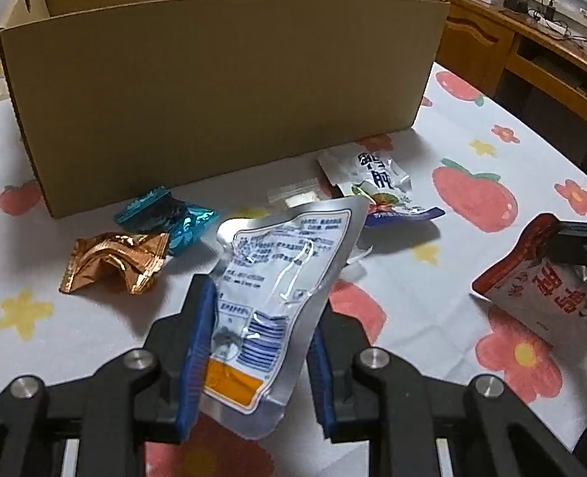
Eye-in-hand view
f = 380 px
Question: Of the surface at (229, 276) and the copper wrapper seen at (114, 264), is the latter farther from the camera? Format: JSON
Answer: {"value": true}

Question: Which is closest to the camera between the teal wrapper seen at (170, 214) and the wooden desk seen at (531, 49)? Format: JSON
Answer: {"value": "teal wrapper"}

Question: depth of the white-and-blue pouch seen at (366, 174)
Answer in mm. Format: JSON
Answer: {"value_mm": 242}

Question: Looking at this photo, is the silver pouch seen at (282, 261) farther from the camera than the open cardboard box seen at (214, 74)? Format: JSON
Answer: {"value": false}

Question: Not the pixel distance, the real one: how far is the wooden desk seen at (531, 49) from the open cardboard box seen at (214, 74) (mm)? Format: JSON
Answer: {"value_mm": 1422}

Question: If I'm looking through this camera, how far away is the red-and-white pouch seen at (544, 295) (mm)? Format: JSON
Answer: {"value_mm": 183}

